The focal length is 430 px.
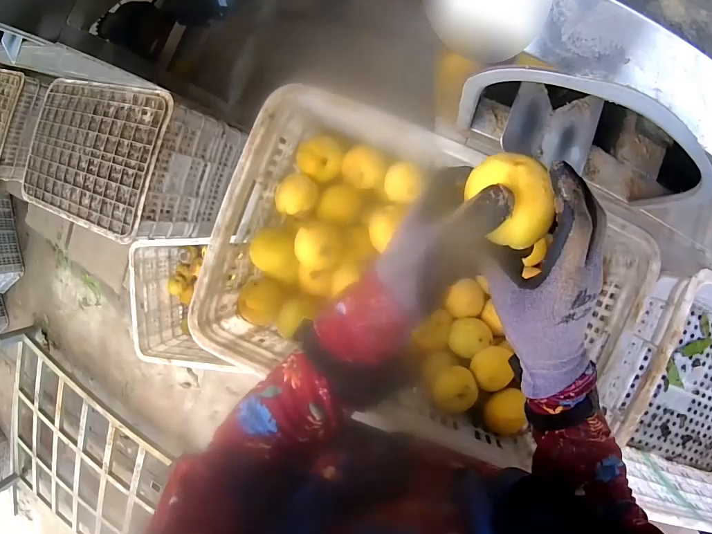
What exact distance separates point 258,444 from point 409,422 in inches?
10.11

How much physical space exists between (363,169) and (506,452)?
0.448 meters

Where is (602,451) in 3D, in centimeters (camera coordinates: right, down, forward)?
(20.5, 15.4, 28.8)

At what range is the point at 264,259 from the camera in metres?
0.611

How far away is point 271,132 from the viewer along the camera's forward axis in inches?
20.50

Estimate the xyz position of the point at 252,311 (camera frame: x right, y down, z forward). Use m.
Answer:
(-0.159, 0.067, 0.636)

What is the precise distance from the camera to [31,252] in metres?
1.934

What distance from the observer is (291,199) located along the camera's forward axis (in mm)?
588

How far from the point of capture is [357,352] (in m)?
0.316

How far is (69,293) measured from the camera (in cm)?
188.7

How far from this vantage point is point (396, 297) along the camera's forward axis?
0.301 metres

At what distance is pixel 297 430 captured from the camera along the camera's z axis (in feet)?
1.042

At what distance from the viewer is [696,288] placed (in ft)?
1.364

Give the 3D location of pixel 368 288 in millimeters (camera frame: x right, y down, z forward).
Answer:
(9, 16, 302)

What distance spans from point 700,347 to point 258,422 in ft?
2.835
